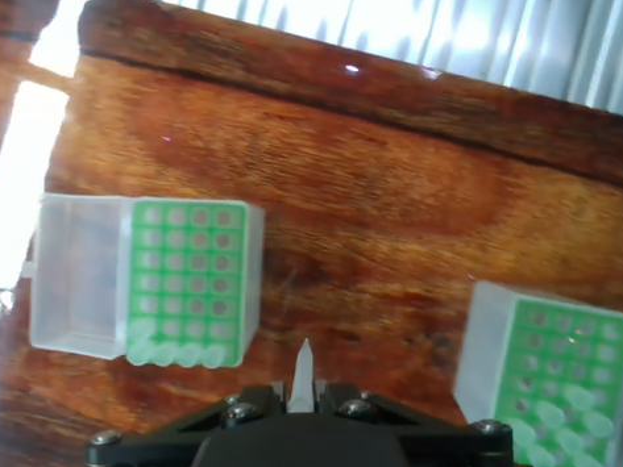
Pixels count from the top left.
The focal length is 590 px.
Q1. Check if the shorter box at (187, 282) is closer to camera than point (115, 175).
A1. Yes.

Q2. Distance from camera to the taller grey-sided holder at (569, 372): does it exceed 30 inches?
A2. No.

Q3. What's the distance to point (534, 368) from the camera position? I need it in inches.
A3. Approximately 17.6 inches.

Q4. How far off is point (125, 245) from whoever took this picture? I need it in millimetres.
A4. Approximately 449 millimetres.

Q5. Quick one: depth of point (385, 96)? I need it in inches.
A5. Approximately 22.4 inches.

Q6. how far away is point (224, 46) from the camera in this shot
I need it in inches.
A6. Approximately 22.5 inches.

